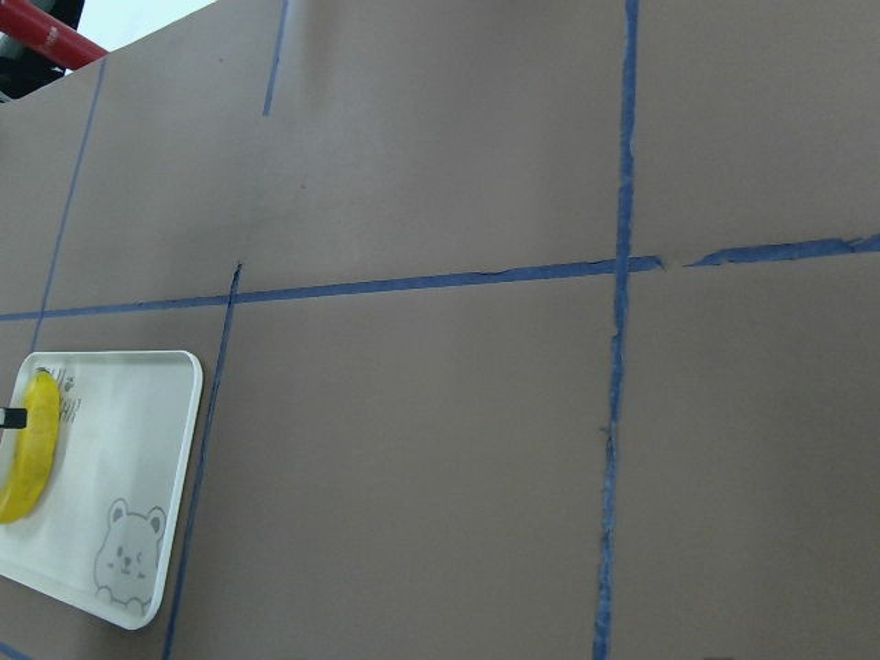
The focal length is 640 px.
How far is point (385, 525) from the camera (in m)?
0.479
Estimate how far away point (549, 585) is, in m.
0.400
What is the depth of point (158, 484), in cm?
63.6
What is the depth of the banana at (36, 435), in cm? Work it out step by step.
Actual size: about 17.5 cm
Endpoints: (16, 520), (51, 375)
Size in the image = sqrt((51 - 16)^2 + (520 - 375)^2) = 149 px
Distance = focal length * actual size / size in the image = 640 * 17.5 / 149 = 75.2 cm
